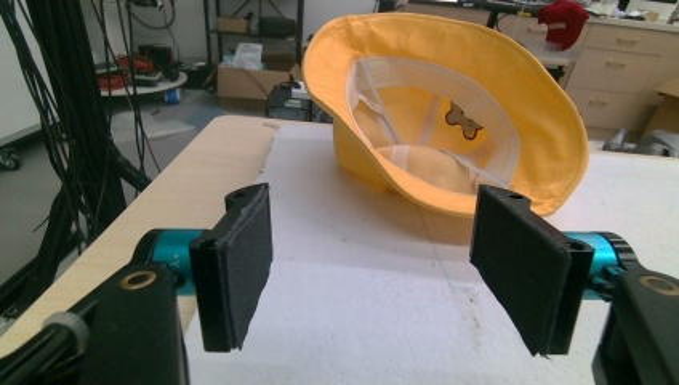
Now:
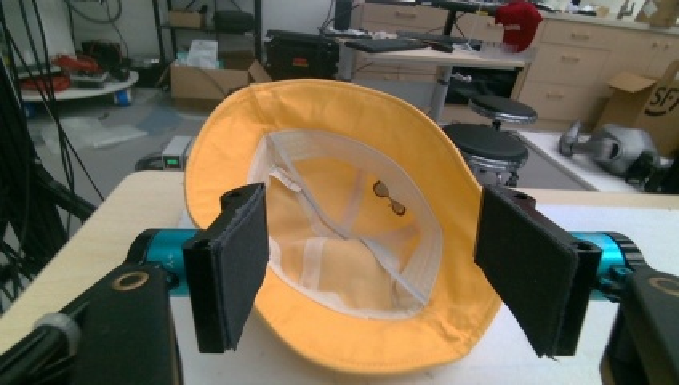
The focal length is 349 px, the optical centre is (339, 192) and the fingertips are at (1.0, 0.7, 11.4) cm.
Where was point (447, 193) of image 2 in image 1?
[525, 99]
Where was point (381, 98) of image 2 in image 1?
[461, 26]
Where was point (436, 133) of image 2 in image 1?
[515, 49]
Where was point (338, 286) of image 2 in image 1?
[423, 180]
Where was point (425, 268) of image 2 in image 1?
[503, 165]
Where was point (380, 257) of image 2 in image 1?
[460, 159]
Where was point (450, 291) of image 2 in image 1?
[529, 178]
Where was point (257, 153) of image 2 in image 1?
[350, 73]
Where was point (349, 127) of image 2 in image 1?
[431, 53]
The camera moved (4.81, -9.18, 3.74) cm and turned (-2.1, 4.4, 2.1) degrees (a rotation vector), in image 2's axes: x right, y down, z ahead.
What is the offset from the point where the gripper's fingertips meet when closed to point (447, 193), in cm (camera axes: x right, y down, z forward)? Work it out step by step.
Same point in image 1: (525, 99)
Lens distortion: small
Corrected for the turn = (525, 99) rotated by (2.1, -4.4, -2.1) degrees = (490, 83)
Parallax in y = 83 - 193 = -110 px
Pixels from centre = 83 - 192 = -109 px
Depth = (focal length * move down - pixels from centre * move ahead) / parallax = (349 * (-9.18) - (-109) * 3.74) / (-110) = (-3203.82 - (-407.66)) / (-110) = -2796.16 / (-110) = 25.4 cm
Right of the camera = (x - centre x) * depth / focal length = (447 - 339) * 25.4 / 349 = 7.9 cm
Down from the camera = (y - centre y) * depth / focal length = (193 - 192) * 25.4 / 349 = 0.1 cm
From the fingertips = (right, down, depth) - fingertips = (7.9, 0.1, 25.4) - (1.0, 0.7, 11.4) = (6.9, -0.6, 14.0) cm
Between the fingers? no
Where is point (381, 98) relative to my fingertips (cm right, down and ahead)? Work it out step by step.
Same point in image 1: (461, 26)
Lens distortion: small
Corrected for the turn = (461, 26) rotated by (2.1, -4.4, -2.1) degrees = (427, 10)
Parallax in y = 10 - 98 = -88 px
Pixels from centre = 10 - 192 = -182 px
Depth = (focal length * move down - pixels from centre * move ahead) / parallax = (349 * (-9.18) - (-182) * 3.74) / (-88) = (-3203.82 - (-680.68)) / (-88) = -2523.14 / (-88) = 28.7 cm
Right of the camera = (x - centre x) * depth / focal length = (381 - 339) * 28.7 / 349 = 3.5 cm
Down from the camera = (y - centre y) * depth / focal length = (98 - 192) * 28.7 / 349 = -7.7 cm
From the fingertips = (right, down, depth) - fingertips = (3.5, -7.7, 28.7) - (1.0, 0.7, 11.4) = (2.5, -8.4, 17.3) cm
Between the fingers? no
